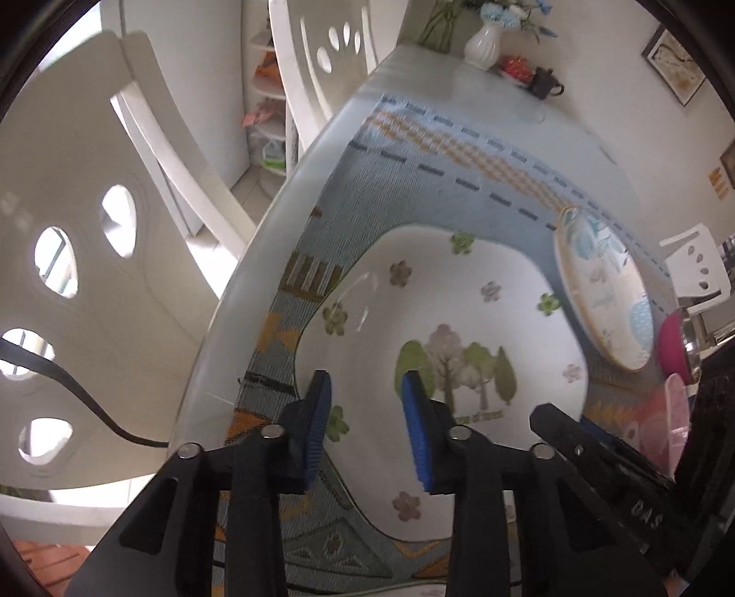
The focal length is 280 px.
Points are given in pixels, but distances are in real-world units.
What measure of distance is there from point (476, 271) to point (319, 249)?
10.8 cm

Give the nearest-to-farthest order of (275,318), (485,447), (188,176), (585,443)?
(485,447), (585,443), (275,318), (188,176)

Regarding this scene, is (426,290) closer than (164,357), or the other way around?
(426,290)

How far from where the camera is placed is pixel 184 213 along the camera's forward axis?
808 millimetres

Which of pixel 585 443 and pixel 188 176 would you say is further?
pixel 188 176

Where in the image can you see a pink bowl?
[665,422]

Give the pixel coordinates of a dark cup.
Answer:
[544,82]

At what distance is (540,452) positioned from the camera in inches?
2.50

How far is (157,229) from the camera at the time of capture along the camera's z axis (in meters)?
0.178

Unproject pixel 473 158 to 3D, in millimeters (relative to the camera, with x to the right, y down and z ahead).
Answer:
(125, -169, 276)

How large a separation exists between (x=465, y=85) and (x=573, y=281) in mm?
455

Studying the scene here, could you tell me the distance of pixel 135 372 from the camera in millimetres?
169

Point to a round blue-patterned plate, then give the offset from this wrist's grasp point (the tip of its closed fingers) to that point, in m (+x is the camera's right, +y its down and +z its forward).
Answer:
(602,294), offset (0.272, -0.047, 0.106)

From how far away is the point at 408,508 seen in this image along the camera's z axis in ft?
0.368

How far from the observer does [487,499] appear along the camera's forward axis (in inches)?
1.95

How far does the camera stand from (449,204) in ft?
0.761

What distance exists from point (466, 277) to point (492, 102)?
1.521 ft

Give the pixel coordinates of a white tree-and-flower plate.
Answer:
[459, 321]

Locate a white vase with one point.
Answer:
(480, 41)

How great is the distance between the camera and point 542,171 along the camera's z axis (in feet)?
1.025

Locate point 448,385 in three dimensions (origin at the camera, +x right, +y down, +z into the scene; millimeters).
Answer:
(51, 49, 163)

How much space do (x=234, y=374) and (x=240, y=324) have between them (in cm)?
3.0

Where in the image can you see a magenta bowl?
(673, 345)
